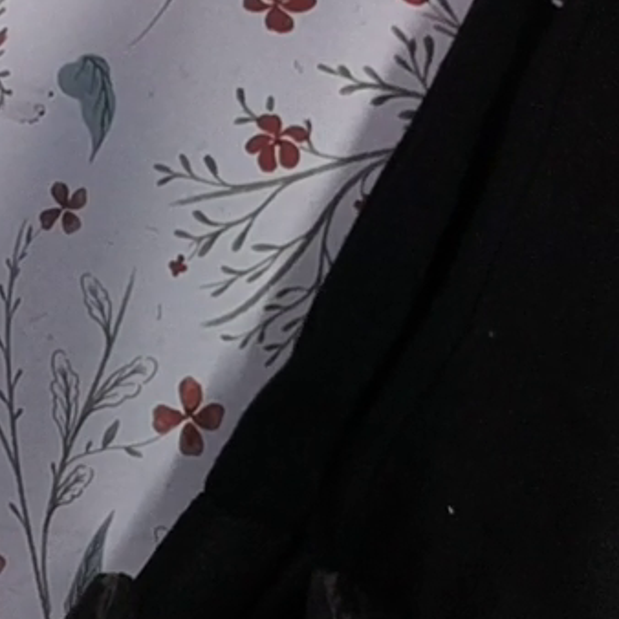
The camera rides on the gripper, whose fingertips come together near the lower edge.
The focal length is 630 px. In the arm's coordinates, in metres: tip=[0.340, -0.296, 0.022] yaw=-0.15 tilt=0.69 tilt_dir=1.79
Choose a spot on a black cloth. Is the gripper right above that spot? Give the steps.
Black cloth: pixel (530, 422)
Where the gripper would land: (232, 588)
Offset right in the image ≈ 0.051 m
Offset up in the image ≈ 0.028 m
Image right, in the arm's axes = (cos(yaw), sin(yaw)) = (cos(-0.15), sin(-0.15)) = (0.989, -0.149)
Image up, in the arm's axes = (-sin(yaw), cos(yaw)) = (0.149, 0.989)
Move = offset right × image right + offset up × image up = 0.051 × (0.989, -0.149) + 0.028 × (0.149, 0.989) = (0.055, 0.020) m
Goal = tip + move = (0.340, -0.296) + (0.055, 0.020) = (0.395, -0.276) m
Length of the move = √(0.055² + 0.020²) = 0.059 m
Lined up (within 0.02 m)? 0.059 ≥ 0.02, so no
